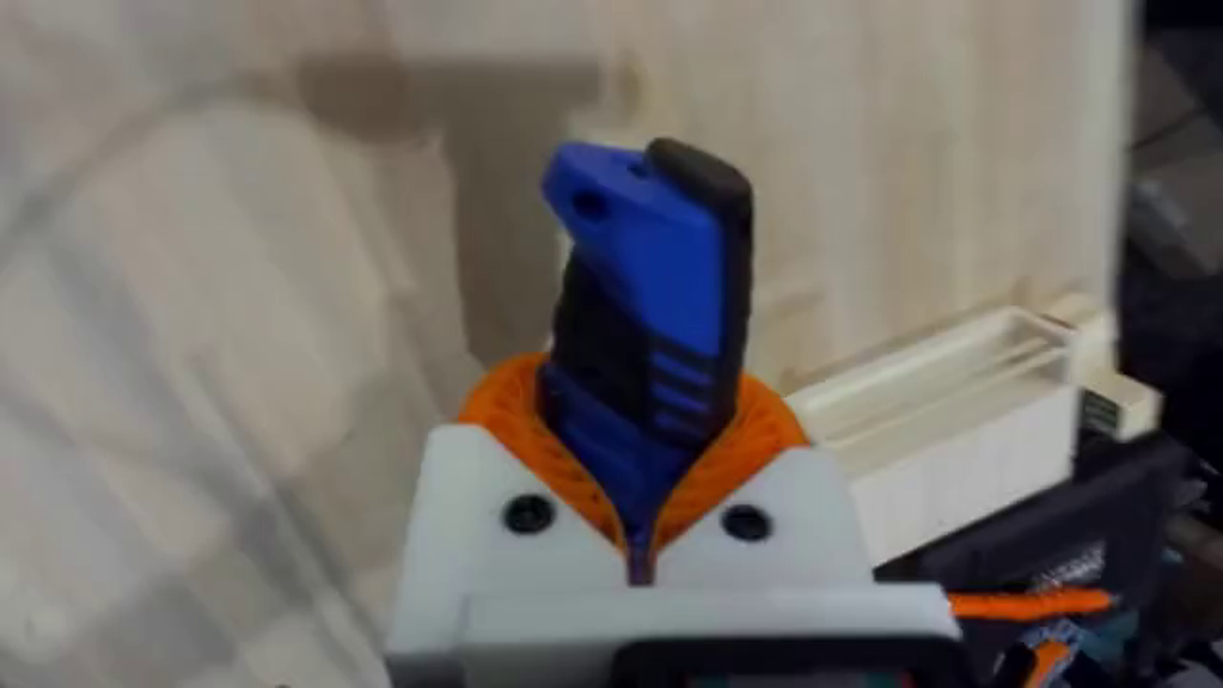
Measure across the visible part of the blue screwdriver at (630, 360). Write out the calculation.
Actual span ≈ 4.6 cm
Opposite edges: (551, 359), (742, 363)
Span in the image = √((742 − 551)² + (363 − 359)²) = 191 px
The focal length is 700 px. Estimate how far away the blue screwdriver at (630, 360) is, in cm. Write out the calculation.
Distance = focal length × actual span ÷ span in the image = 700 × 4.6 ÷ 191 = 16.9 cm
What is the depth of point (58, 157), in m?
0.263
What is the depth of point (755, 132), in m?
0.355
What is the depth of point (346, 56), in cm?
28.3
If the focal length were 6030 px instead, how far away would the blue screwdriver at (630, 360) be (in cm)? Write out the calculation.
Distance = focal length × actual span ÷ span in the image = 6030 × 4.6 ÷ 191 = 145.2 cm
